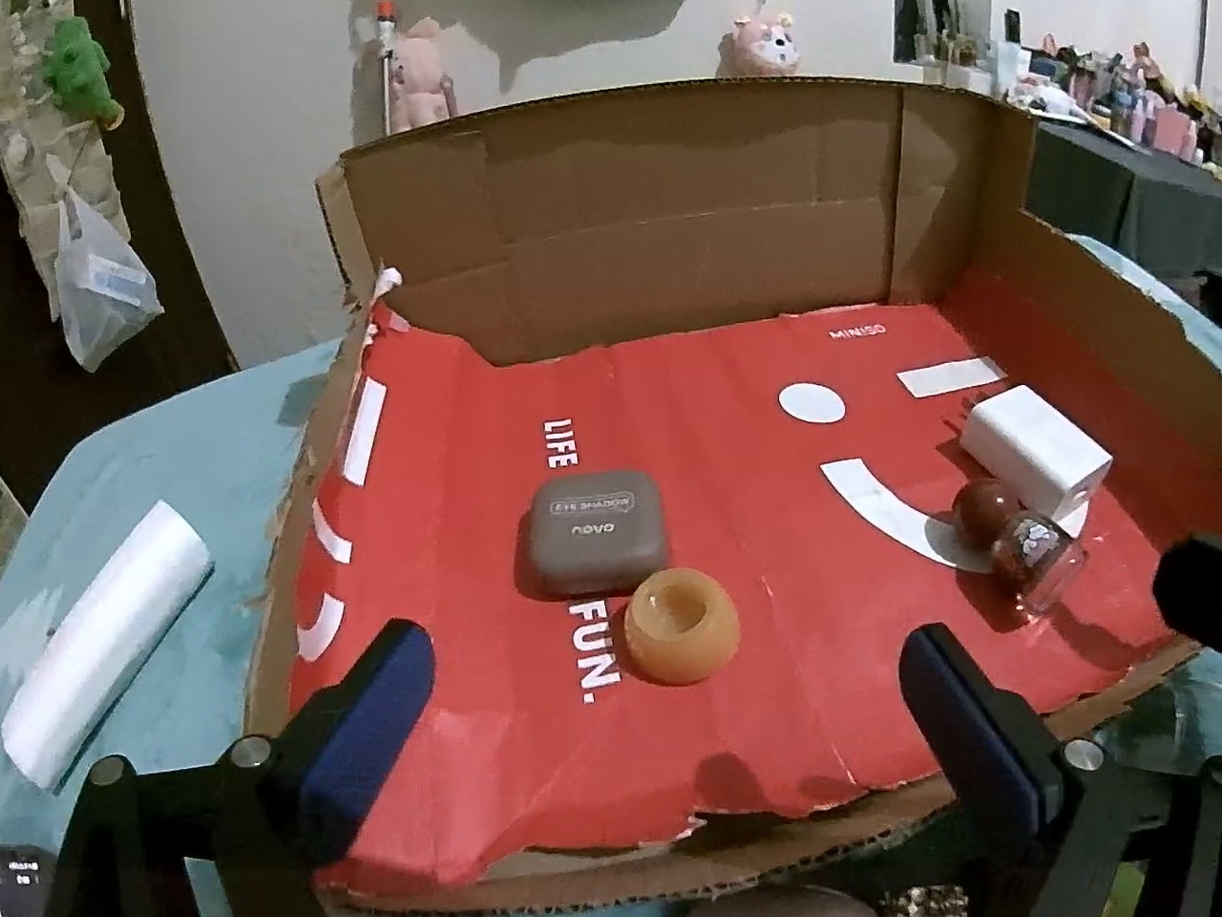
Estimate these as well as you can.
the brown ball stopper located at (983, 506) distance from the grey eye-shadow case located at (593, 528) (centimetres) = 14
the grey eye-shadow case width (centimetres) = 5
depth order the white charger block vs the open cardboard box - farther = open cardboard box
